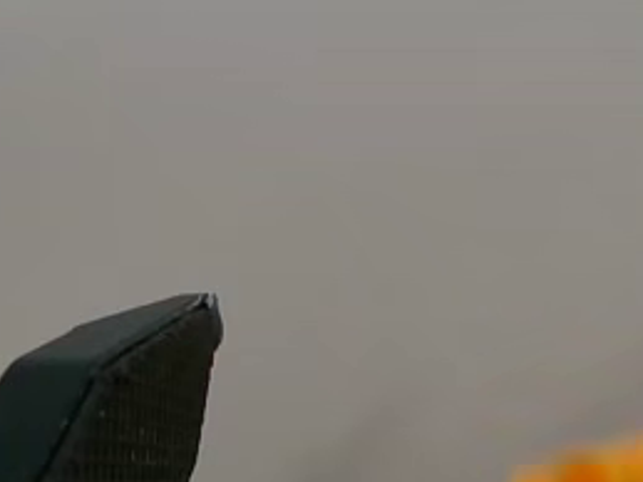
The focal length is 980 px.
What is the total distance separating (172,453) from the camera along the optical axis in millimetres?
91

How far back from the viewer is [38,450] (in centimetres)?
6.9

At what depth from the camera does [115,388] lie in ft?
0.255

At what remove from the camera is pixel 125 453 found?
0.079m

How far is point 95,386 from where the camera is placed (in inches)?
2.98

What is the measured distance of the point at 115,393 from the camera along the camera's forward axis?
0.077 metres
